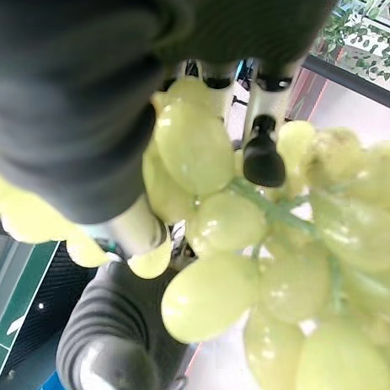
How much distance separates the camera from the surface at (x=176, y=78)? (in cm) 11.2cm
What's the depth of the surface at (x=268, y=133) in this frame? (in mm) 112mm
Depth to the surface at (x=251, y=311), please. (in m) 0.098m
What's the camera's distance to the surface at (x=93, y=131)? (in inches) 2.0in
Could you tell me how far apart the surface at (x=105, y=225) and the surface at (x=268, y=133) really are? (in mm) 76mm
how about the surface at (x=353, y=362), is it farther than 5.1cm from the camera Yep
